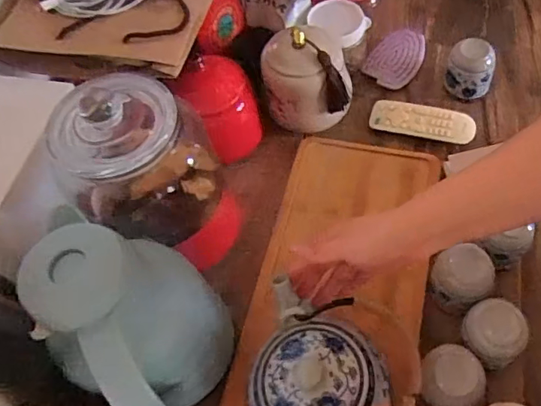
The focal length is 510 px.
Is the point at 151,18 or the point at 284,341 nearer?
the point at 284,341

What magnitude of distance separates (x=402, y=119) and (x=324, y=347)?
14.34 inches

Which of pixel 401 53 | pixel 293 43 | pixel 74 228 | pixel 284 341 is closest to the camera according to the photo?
pixel 74 228

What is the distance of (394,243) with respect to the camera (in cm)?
44.2

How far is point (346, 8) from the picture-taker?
755 millimetres

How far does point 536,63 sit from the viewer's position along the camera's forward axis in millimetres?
734

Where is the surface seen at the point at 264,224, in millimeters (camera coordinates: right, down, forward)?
(-5, 27, 679)

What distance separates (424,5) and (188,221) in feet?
1.842

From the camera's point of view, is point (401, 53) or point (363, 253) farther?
point (401, 53)

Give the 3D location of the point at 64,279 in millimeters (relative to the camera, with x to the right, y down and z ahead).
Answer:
(-144, 54, 396)

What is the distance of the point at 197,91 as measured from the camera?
0.635 m

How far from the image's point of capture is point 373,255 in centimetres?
44.8

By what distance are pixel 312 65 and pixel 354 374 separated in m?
0.365

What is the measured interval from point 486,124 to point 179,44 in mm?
431

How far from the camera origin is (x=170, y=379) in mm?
484

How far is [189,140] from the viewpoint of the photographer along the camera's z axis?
0.552 metres

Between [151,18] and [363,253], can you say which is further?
[151,18]

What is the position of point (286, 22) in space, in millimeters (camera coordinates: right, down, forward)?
(26, -262, 733)

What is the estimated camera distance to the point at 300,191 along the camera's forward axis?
0.673 meters

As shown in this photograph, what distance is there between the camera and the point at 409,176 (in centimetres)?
66.3

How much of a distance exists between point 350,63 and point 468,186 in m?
0.412

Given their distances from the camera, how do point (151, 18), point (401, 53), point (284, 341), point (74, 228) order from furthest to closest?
point (401, 53) → point (151, 18) → point (284, 341) → point (74, 228)

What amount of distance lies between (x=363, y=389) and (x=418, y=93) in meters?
0.471
